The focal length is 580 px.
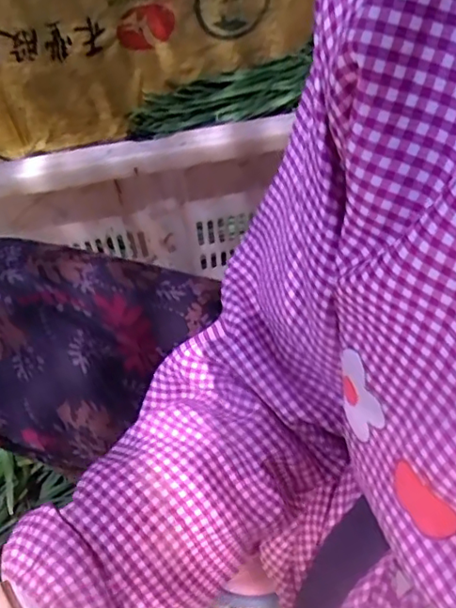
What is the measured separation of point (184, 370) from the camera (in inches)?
13.51

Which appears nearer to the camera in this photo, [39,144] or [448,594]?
[448,594]

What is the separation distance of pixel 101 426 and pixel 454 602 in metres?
0.224

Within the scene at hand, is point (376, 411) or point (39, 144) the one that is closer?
point (376, 411)

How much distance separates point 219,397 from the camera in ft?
1.136

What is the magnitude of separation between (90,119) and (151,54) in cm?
13.9

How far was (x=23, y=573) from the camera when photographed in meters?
0.266

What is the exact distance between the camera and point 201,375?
0.346 meters

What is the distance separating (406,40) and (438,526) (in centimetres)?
17.3

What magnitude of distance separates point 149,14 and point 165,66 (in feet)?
0.306

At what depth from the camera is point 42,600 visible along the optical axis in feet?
0.853

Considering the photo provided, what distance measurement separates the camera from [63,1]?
793 mm

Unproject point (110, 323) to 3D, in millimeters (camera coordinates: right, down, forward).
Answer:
(-75, 13, 364)

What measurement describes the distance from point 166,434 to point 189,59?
2.504 feet

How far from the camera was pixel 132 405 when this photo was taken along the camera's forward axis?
1.205ft

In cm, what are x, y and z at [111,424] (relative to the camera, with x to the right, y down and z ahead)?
(-7.5, 7.8, 36.5)

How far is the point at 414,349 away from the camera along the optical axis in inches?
7.93

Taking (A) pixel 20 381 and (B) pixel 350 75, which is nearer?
(B) pixel 350 75

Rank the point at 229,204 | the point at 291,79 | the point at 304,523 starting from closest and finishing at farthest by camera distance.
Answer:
the point at 304,523 → the point at 229,204 → the point at 291,79

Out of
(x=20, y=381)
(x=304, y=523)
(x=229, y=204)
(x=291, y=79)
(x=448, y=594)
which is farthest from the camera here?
(x=291, y=79)

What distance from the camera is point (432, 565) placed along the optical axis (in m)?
0.227

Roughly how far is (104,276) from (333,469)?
19.0 cm

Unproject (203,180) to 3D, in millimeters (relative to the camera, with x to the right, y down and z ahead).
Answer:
(-24, -116, 553)
